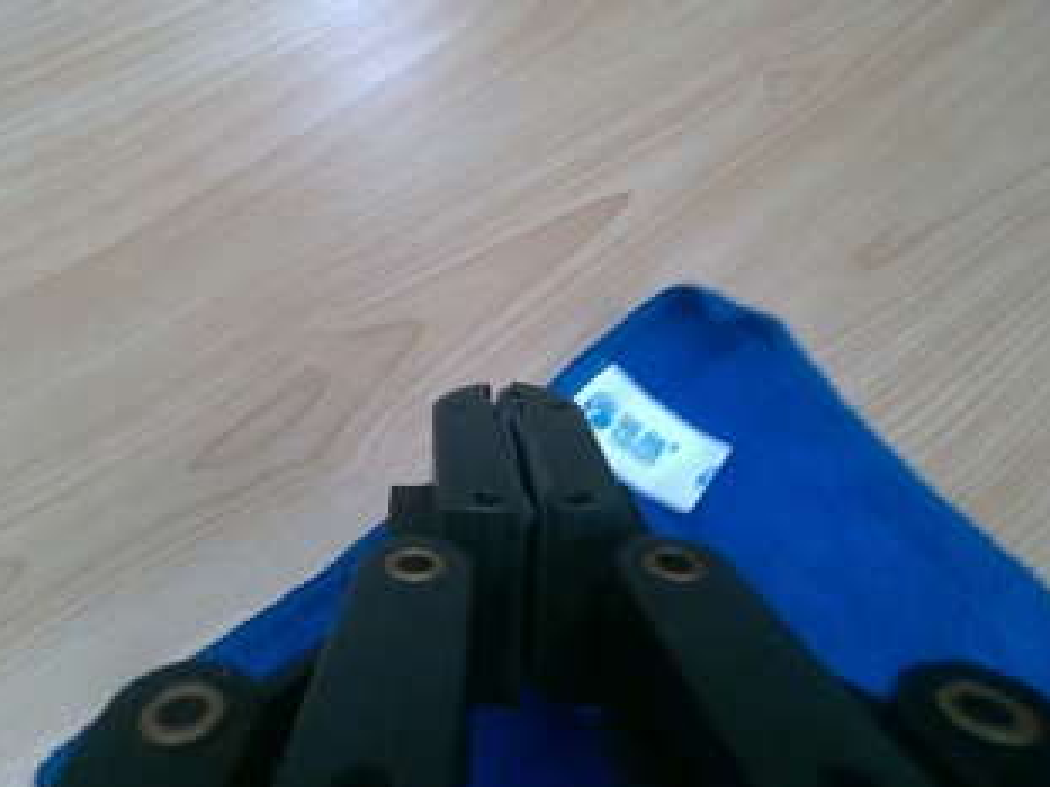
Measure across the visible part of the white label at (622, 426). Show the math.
Actual span ≈ 3.4 cm
Endpoints: (577, 393), (706, 486)
Span in the image = √((706 − 577)² + (486 − 393)²) = 159 px
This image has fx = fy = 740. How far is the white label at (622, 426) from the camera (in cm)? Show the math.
Distance = focal length × actual span / span in the image = 740 × 3.4 / 159 = 15.8 cm
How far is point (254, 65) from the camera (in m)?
0.21
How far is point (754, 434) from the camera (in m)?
0.16
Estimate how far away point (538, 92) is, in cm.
21.5
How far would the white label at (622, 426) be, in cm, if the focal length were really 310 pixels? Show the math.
Distance = focal length × actual span / span in the image = 310 × 3.4 / 159 = 6.6 cm
